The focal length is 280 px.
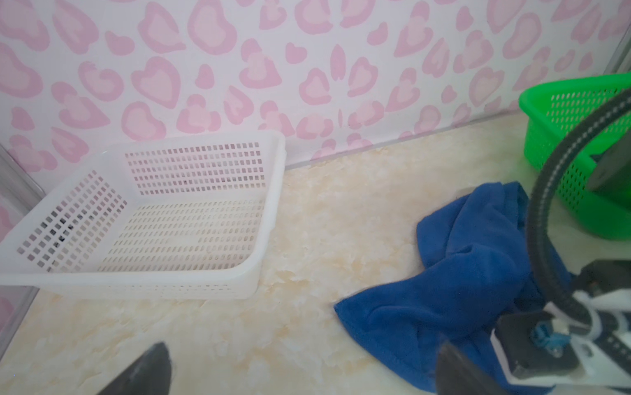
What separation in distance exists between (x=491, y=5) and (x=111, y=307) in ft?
2.461

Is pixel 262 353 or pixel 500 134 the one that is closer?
pixel 262 353

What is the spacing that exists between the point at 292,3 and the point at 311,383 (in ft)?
1.569

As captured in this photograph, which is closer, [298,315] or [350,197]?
[298,315]

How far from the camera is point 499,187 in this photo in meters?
0.400

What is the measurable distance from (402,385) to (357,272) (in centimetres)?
12.8

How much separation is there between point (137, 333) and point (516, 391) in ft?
1.361

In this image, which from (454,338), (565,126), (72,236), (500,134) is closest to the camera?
(454,338)

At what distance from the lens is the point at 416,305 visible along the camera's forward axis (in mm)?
315

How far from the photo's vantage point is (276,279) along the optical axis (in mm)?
375

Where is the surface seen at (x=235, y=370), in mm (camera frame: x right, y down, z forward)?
(-89, 178, 298)

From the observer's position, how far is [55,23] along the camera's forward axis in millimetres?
364

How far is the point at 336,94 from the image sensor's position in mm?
524

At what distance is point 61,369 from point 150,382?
14.73 inches

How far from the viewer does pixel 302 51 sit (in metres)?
0.466

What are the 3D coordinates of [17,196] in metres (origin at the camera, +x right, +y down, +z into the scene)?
(-0.527, -0.002, 0.456)

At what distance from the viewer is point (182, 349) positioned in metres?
0.319

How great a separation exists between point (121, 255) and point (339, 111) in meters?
0.447

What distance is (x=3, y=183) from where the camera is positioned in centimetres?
43.8

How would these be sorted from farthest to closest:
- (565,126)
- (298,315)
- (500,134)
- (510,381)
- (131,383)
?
(500,134)
(565,126)
(298,315)
(510,381)
(131,383)

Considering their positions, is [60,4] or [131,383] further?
[60,4]

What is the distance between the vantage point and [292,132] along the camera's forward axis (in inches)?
21.53

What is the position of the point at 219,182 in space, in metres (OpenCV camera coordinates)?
(-0.175, -0.025, 0.488)
